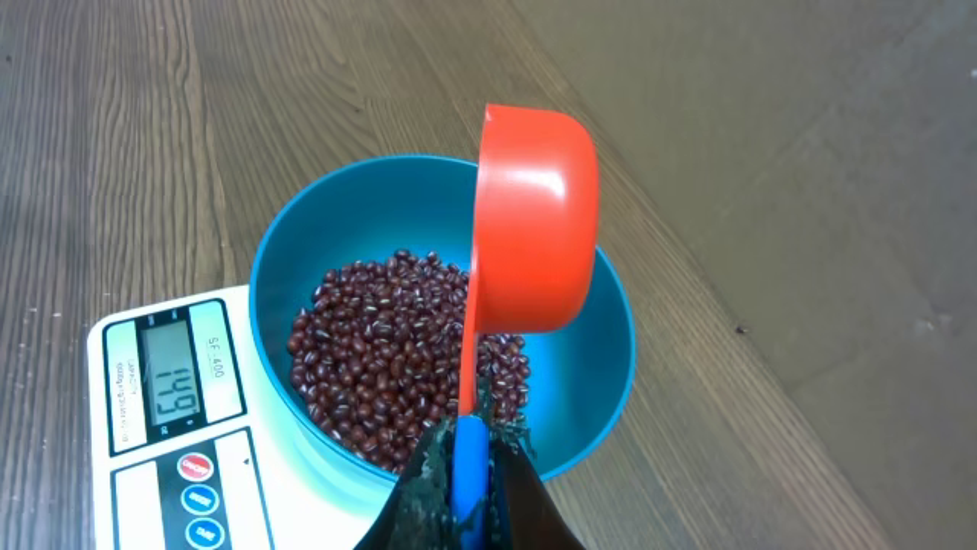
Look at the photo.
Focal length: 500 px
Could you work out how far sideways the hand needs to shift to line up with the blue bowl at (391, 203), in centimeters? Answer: Just about 5.2 cm left.
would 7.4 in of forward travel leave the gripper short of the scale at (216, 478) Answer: nope
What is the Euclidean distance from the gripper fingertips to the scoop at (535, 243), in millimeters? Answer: About 44 mm straight-line.
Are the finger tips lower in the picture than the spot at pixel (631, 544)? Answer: Nope.
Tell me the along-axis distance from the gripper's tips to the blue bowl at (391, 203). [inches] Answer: Approximately 7.4 in.
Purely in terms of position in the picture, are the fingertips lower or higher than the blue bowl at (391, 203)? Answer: In the picture, the fingertips appear lower than the blue bowl at (391, 203).
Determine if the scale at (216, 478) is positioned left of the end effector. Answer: yep
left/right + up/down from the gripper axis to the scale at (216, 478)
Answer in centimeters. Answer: It's 12.0 cm left and 10.3 cm down.
